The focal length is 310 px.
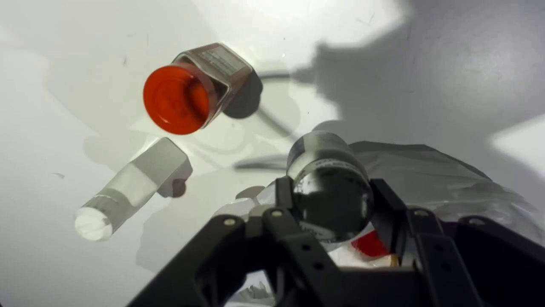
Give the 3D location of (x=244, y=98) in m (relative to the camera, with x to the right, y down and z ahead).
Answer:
(-0.029, -0.055, 0.299)

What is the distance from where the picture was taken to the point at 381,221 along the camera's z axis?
5.86 inches

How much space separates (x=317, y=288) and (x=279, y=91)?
0.233 meters

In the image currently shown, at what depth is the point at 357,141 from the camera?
29.8cm

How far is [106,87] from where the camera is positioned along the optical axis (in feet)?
1.041

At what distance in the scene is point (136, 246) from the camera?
405 millimetres

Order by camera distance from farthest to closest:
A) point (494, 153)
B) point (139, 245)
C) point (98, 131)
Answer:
point (139, 245) > point (98, 131) > point (494, 153)

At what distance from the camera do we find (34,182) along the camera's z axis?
1.271 feet

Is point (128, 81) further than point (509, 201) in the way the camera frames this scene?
Yes

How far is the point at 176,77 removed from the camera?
190 mm

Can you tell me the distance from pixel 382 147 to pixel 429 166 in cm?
4.5

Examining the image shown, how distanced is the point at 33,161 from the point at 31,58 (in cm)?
12.7

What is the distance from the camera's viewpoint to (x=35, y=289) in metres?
0.482

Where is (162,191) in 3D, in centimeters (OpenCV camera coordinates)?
(-12.9, 4.2, 36.0)

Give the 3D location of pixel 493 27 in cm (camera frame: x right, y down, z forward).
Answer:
(17.0, -9.9, 24.3)

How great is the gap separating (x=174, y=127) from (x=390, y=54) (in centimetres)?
18.6

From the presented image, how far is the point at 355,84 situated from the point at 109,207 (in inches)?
8.93

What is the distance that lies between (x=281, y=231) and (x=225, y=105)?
0.488ft

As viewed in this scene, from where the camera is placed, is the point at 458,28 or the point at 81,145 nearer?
the point at 458,28

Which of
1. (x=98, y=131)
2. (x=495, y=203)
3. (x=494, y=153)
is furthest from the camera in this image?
(x=98, y=131)

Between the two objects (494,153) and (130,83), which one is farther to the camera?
(130,83)

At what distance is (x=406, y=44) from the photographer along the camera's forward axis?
0.845 ft

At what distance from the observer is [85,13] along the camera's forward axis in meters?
0.290
